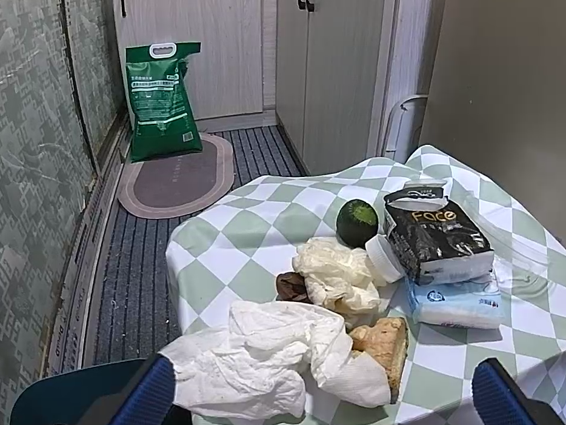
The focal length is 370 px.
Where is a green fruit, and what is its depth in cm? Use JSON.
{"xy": [357, 217], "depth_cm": 24.5}
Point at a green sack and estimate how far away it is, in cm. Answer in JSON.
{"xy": [163, 101], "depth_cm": 113.6}
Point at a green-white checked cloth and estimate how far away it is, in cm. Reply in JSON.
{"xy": [536, 313], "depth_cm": 21.5}
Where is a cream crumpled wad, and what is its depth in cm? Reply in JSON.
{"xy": [342, 271], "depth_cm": 21.9}
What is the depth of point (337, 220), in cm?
25.7
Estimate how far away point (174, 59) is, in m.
1.111
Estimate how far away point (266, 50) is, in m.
1.234
